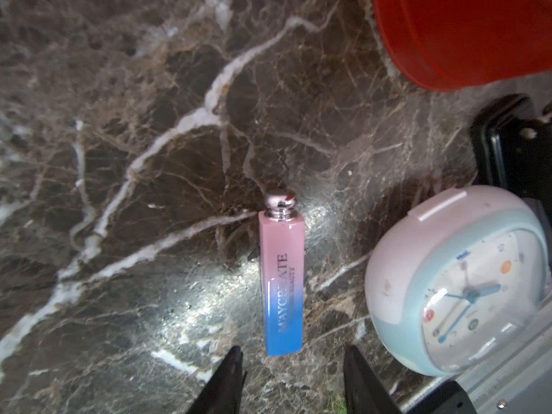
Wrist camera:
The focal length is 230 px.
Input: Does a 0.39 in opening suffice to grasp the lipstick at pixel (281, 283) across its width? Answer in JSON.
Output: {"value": false}
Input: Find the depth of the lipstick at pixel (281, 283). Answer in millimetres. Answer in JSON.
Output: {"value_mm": 111}
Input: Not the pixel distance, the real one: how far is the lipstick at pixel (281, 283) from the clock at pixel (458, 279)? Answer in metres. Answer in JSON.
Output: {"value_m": 0.097}
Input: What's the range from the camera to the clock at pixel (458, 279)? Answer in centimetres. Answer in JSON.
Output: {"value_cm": 12.6}
